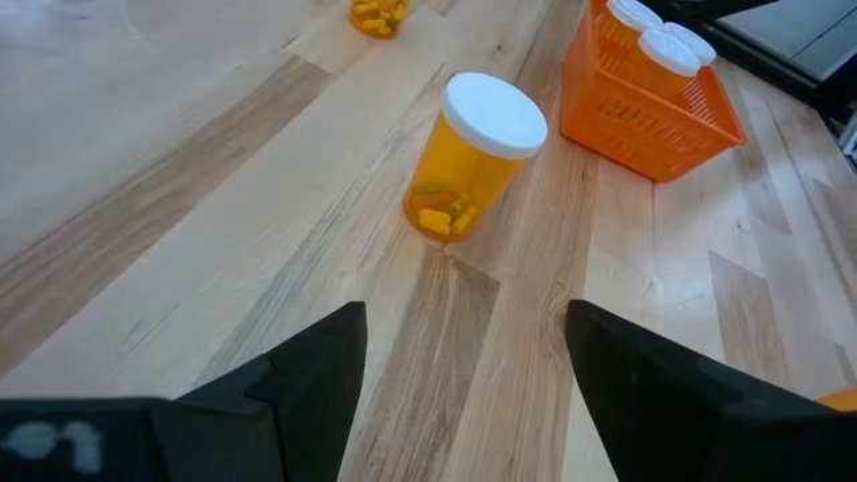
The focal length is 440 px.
What translation, in cm, carries the fingertip point onto the pill bottle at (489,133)? Express it along the camera axes: x forward, y left, z up. (5.2, -1.1, 6.1)
